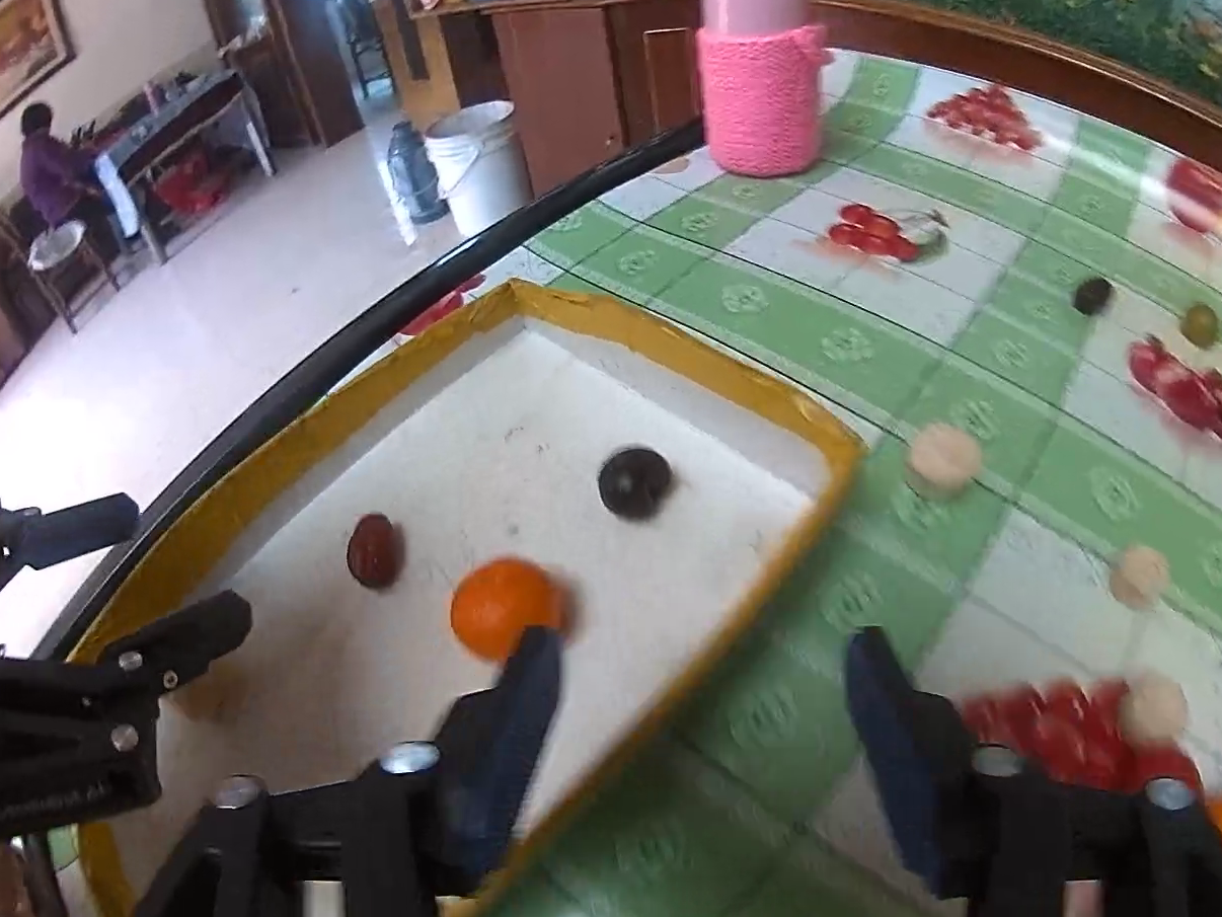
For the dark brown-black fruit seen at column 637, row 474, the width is 2.4 cm.
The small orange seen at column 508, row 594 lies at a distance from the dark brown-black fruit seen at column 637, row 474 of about 6.1 cm.
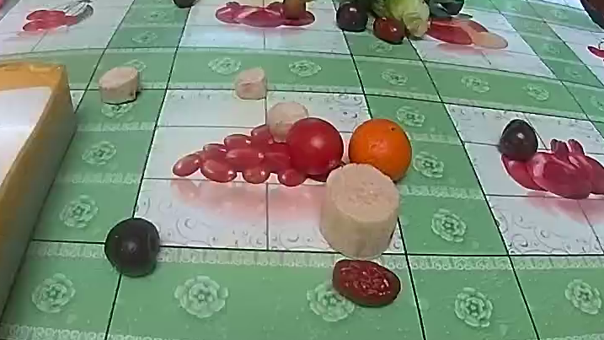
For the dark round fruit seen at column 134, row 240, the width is 2.4 cm.
